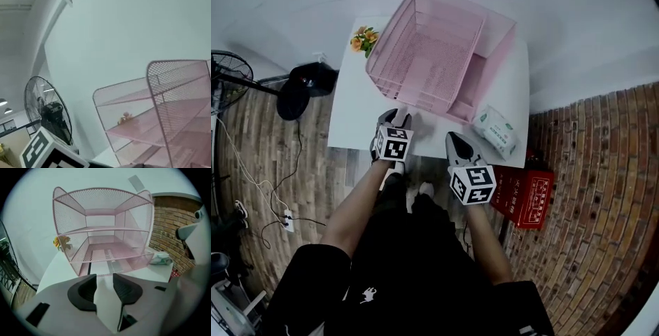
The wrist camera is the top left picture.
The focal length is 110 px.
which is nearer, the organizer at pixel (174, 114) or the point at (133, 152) The organizer at pixel (174, 114)
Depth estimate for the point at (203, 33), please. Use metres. Roughly 0.366 metres
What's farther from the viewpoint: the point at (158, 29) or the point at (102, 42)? The point at (102, 42)
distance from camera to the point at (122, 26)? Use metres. Roughly 0.697 metres
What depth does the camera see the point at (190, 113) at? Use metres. Roughly 0.179 metres
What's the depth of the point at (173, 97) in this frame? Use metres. Roughly 0.159 metres
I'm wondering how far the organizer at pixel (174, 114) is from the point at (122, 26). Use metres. Roughly 0.678 metres
